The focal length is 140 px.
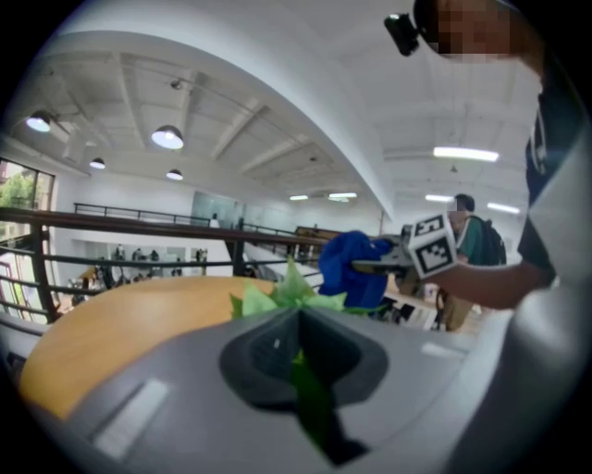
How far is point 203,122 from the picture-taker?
2.72m

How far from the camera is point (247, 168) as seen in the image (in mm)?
5221

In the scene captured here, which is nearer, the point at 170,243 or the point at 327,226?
the point at 170,243

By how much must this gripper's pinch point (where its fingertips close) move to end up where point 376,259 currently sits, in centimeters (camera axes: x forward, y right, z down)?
(13.3, 14.1, -1.1)

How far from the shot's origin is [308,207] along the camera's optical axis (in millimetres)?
6798

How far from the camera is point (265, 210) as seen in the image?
6.89 m

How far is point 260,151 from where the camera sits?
14.077 ft

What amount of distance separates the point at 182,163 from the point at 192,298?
6032mm

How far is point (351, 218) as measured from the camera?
551.1 cm

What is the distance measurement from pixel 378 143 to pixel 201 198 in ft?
20.67

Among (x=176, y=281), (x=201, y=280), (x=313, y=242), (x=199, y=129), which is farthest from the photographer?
(x=199, y=129)

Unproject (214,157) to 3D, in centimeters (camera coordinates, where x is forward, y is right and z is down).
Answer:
(452.4, -324.5, -309.7)

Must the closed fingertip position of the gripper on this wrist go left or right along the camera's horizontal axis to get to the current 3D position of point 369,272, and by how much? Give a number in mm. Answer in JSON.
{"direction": "right", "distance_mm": 133}

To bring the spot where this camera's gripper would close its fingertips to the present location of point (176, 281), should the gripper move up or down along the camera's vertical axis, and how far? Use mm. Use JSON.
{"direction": "down", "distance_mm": 154}

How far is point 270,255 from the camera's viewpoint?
4.46 m

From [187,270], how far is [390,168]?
825.0 centimetres

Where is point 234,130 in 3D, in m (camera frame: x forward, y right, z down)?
(3.091, -1.731, -2.924)

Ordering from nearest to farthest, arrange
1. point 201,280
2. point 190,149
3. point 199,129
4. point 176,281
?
1. point 176,281
2. point 201,280
3. point 199,129
4. point 190,149

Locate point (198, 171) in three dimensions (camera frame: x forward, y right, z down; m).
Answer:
(4.500, -3.887, -2.576)

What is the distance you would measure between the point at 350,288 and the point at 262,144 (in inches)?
192.30

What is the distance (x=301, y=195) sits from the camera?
6.51 metres

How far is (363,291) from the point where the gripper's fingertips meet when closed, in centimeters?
21.1

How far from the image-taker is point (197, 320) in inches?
14.11

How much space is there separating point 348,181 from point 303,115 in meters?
4.64

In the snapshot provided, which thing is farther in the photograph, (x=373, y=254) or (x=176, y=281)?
(x=176, y=281)

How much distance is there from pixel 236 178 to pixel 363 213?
5.67 metres

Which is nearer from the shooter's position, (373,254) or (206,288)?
(373,254)
